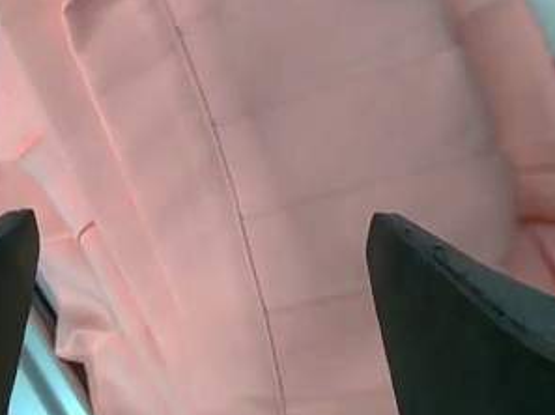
<question>What is the distance between the camera and the point at (43, 279)?
A: 272 millimeters
B: 386 millimeters</question>
<answer>B: 386 millimeters</answer>
<question>depth of the point at (191, 230)
A: 96 millimeters
B: 289 millimeters
C: 200 millimeters
D: 138 millimeters</question>
<answer>B: 289 millimeters</answer>
<question>Please compute the straight-line distance between the point at (361, 172) and the point at (187, 120).
A: 43 millimeters
B: 118 millimeters
C: 71 millimeters
D: 196 millimeters</question>
<answer>C: 71 millimeters</answer>
<question>Estimate the camera's range to the point at (270, 402).
A: 289 millimeters
B: 102 millimeters
C: 172 millimeters</question>
<answer>A: 289 millimeters</answer>
<question>Is it more than 400 millimeters from the camera to the point at (187, 120)?
A: Yes
B: No</question>
<answer>B: No</answer>
